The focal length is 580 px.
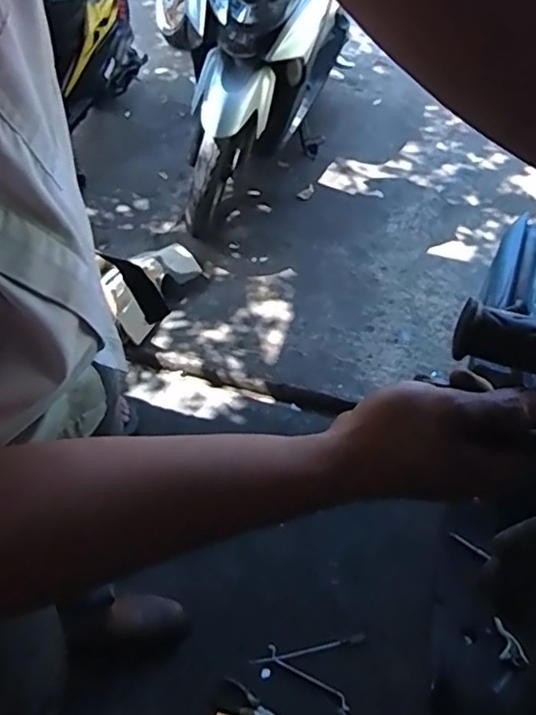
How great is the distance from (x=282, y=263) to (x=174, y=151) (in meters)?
0.89

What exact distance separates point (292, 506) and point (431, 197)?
2.32 m

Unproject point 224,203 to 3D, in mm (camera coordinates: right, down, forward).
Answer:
(-171, -610, 2330)

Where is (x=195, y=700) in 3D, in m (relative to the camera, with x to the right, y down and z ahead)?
(-0.141, 0.662, 1.092)

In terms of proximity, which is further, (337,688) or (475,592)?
(337,688)

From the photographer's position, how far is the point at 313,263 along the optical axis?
6.985 ft

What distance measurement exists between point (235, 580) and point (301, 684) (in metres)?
0.27

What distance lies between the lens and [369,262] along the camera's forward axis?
7.046 ft

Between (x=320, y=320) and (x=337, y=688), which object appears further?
(x=320, y=320)

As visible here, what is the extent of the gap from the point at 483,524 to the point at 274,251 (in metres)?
1.36

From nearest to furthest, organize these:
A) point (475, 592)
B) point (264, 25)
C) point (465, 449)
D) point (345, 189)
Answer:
point (465, 449) → point (475, 592) → point (264, 25) → point (345, 189)

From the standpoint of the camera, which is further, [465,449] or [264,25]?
[264,25]

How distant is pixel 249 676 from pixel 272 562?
0.27 metres

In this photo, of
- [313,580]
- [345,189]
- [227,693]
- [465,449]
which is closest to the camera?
[465,449]

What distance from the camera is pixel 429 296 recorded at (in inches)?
79.34

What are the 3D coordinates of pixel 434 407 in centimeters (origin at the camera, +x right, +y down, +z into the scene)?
(8.8, 2.6, 30.3)

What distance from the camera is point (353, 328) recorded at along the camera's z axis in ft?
6.26

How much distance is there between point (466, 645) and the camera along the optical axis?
3.147 ft

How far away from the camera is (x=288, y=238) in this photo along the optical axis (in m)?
2.22

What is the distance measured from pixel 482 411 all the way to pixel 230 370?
4.873 ft

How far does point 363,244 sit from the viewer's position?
220.1 centimetres

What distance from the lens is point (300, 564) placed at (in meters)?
1.33

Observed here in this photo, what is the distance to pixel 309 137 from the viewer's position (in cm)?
260.4
